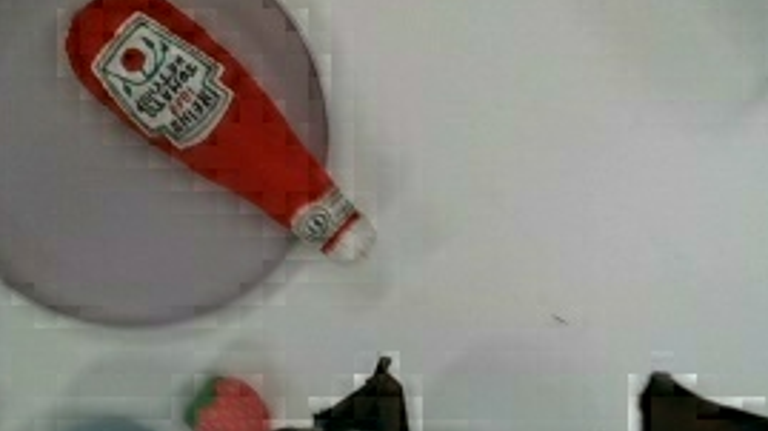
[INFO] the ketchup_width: 0.06 m
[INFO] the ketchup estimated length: 0.22 m
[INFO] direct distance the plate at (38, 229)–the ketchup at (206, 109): 0.13 m
